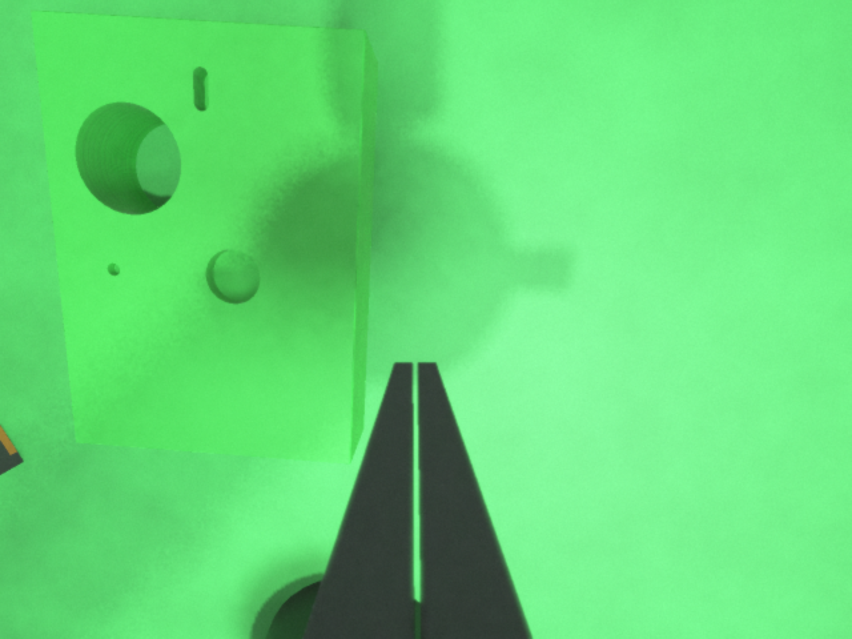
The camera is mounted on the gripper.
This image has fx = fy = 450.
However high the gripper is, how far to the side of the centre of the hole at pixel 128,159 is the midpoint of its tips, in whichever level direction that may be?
0.120 meters

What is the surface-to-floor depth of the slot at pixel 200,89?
0.008 meters

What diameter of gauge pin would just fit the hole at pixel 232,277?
0.020 meters

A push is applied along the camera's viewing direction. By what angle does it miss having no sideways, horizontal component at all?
12 deg

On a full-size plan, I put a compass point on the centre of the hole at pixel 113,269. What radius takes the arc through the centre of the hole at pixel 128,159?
0.040 meters

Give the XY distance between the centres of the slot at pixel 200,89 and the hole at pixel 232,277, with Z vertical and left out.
0.063 meters

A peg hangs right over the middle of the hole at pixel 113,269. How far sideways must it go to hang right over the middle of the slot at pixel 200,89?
0.072 meters

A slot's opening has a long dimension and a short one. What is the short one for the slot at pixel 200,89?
0.005 meters

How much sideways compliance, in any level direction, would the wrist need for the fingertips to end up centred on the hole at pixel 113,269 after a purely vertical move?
0.116 meters

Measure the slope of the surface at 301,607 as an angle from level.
90 deg

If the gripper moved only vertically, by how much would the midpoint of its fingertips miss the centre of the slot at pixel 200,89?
0.112 meters

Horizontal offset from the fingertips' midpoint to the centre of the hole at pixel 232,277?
0.073 meters

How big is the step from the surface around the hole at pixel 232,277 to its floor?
0.006 meters

